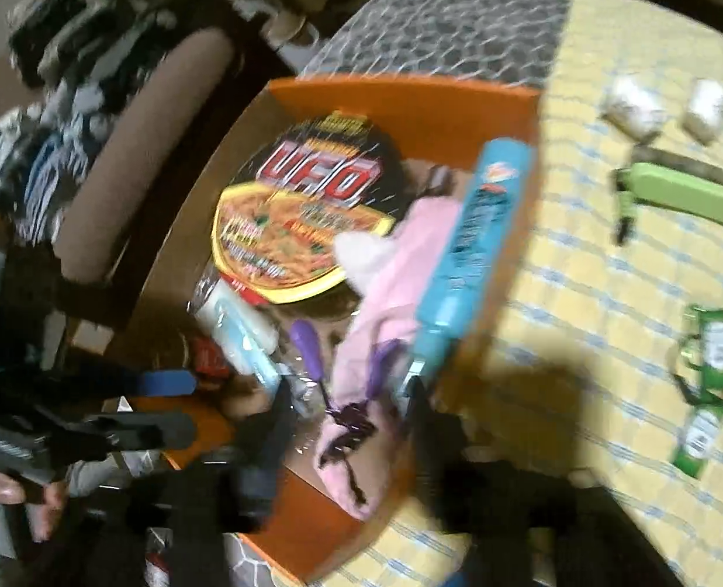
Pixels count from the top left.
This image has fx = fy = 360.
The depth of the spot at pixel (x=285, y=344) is 0.279 m.
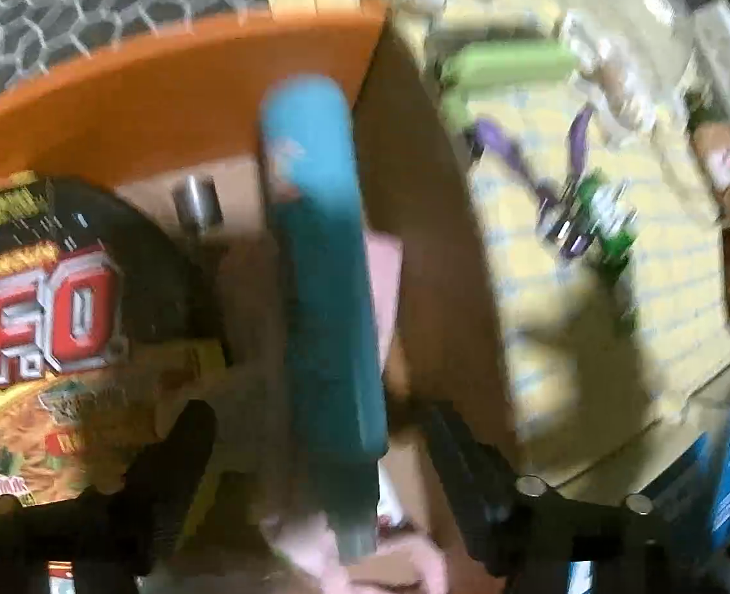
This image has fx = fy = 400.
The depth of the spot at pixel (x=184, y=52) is 0.092 m.
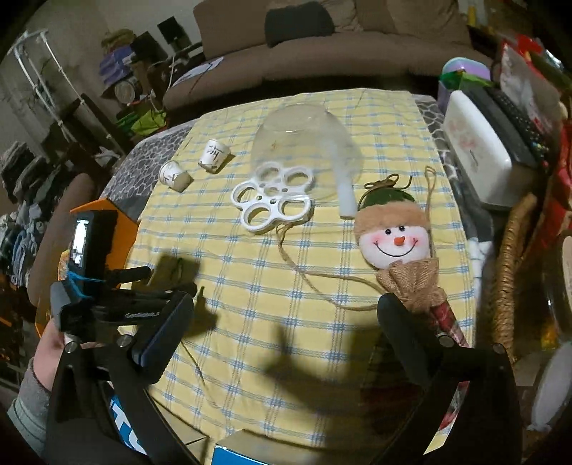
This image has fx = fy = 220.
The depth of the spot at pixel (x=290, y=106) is 0.265 m.
